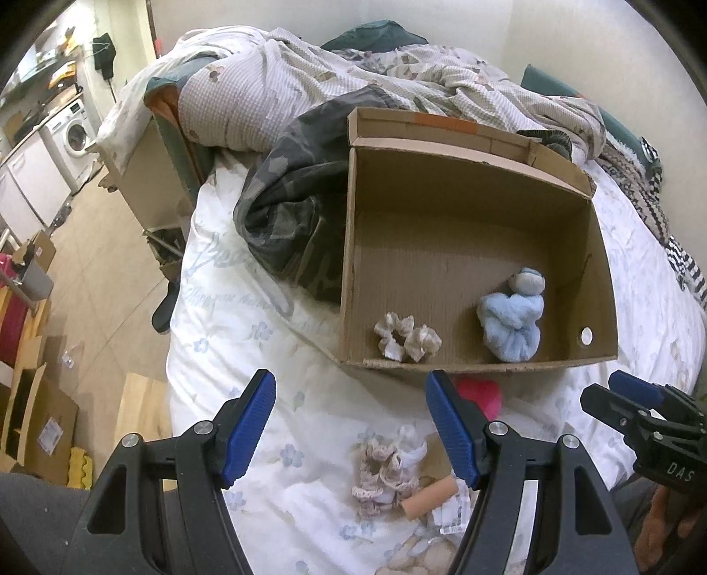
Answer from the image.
> The tan roll at (431,498) from the cream scrunchie at (407,339), distance (cm)? Format: JSON
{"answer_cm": 14.7}
> Any idea how far the dark camouflage garment at (292,221) is from pixel (464,122) (cm)? Format: JSON
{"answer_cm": 30.2}
> Say whether the tan roll at (431,498) is located less than 31 centimeters from the camera that shot this. Format: JSON
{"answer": true}
> Give me the range from the camera to pixel (285,493). In cm, please. Format: JSON
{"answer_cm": 19.1}
> Based on this photo, what's the distance between pixel (285,493) and the open cardboard box at (442,177) (cm)? Format: JSON
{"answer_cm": 33.0}
> Work out how far the dark camouflage garment at (292,221) is from the camera's viewpoint. In cm, please. Format: JSON
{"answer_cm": 28.5}
